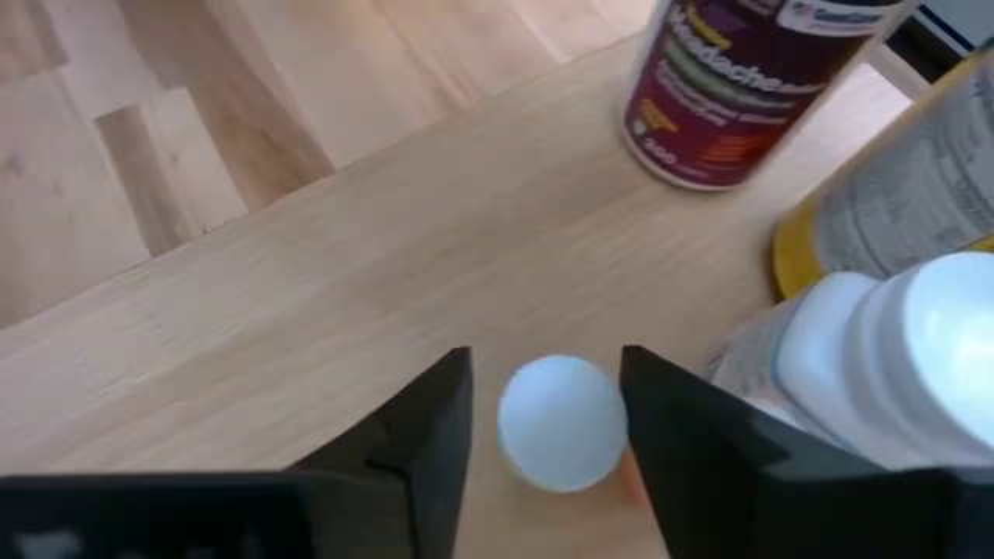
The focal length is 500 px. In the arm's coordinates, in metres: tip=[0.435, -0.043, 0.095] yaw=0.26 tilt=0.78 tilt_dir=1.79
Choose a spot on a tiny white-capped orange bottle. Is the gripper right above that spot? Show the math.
Tiny white-capped orange bottle: pixel (561, 423)
Where the gripper would land: (555, 366)
Gap right in the image ≈ 0.000 m
Gap up in the image ≈ -0.013 m
Image right, in the arm's axes = (cos(yaw), sin(yaw)) = (cos(0.26), sin(0.26)) = (0.966, 0.257)
Image up, in the arm's axes = (-sin(yaw), cos(yaw)) = (-0.257, 0.966)
Move = gap right * image right + gap up * image up = 0.000 * (0.966, 0.257) + (-0.013) * (-0.257, 0.966) = (0.003, -0.013) m
New position = tip + move = (0.435, -0.043) + (0.003, -0.013) = (0.438, -0.056) m
Distance to move = sqrt(0.003^2 + (-0.013)^2) = 0.013 m
Lined up (within 0.02 m)? 0.013 < 0.02, so yes
